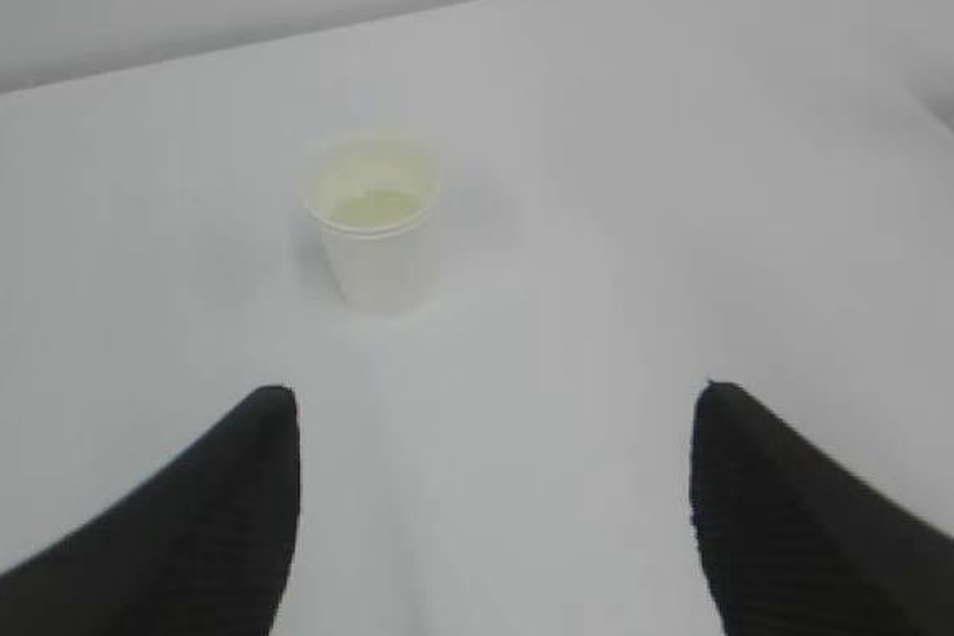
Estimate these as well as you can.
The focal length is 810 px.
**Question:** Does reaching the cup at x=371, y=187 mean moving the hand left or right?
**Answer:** left

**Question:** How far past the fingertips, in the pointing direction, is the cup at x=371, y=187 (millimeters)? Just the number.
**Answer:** 346

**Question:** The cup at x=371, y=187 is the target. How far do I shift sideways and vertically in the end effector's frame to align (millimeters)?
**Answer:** left: 67 / down: 71

